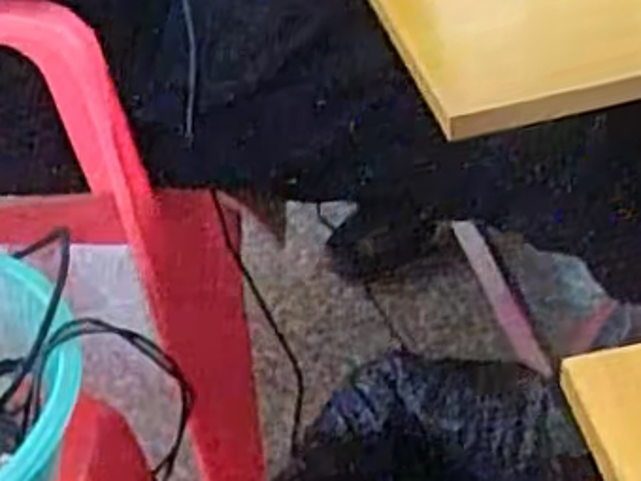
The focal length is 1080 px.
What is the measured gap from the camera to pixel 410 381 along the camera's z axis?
74.2cm

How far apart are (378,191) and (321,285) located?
1.271 feet

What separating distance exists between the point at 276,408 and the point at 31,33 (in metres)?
0.520

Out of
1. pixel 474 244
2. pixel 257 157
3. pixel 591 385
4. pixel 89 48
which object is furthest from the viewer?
pixel 474 244

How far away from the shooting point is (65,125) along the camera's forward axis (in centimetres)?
73.6

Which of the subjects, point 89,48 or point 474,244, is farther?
point 474,244

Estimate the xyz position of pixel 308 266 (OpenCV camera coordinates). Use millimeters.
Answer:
(-14, 29, 1207)

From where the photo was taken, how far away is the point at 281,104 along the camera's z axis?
0.751 meters

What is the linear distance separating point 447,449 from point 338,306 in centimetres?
44.4

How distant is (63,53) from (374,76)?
21.0 centimetres

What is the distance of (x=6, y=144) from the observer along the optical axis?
2.524 feet

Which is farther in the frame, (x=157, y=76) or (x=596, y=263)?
(x=596, y=263)

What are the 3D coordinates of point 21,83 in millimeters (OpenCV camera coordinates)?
(-203, -106, 723)

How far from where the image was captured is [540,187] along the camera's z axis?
817mm

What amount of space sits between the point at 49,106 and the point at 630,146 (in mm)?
420

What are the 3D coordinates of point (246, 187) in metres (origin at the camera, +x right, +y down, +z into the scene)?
(-0.055, -0.039, 0.793)

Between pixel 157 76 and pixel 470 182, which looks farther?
pixel 470 182

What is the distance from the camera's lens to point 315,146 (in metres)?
0.764

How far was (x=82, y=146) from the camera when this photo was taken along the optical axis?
2.468 feet

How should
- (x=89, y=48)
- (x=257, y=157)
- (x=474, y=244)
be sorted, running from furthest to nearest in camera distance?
(x=474, y=244)
(x=257, y=157)
(x=89, y=48)

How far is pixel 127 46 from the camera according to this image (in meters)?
0.727

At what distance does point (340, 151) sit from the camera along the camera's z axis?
0.766 metres

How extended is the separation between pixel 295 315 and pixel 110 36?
0.499 metres
